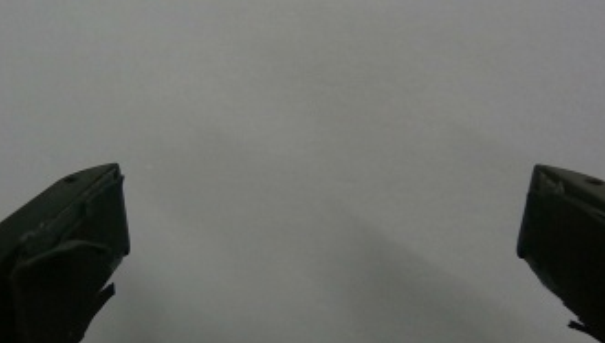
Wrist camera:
- distance camera point [26, 125]
A: 0.173 m
B: 0.087 m
C: 0.345 m
D: 0.044 m
- A: 0.173 m
- Need depth of point [253, 246] from the camera.
A: 0.151 m
B: 0.073 m
- A: 0.151 m
- What is the distance between point [253, 246] and point [184, 283], measured point to point?
A: 0.018 m
B: 0.073 m
C: 0.029 m
D: 0.046 m
- C: 0.029 m
- I want to know how far point [255, 114] is from the camera.
A: 0.088 m
B: 0.046 m
C: 0.169 m
D: 0.324 m
- C: 0.169 m
- Compare the depth of point [184, 283] and point [65, 39]. Which is farther?
A: point [65, 39]
B: point [184, 283]
- A: point [65, 39]
- Camera distance of point [153, 116]?
A: 0.171 m
B: 0.099 m
- A: 0.171 m
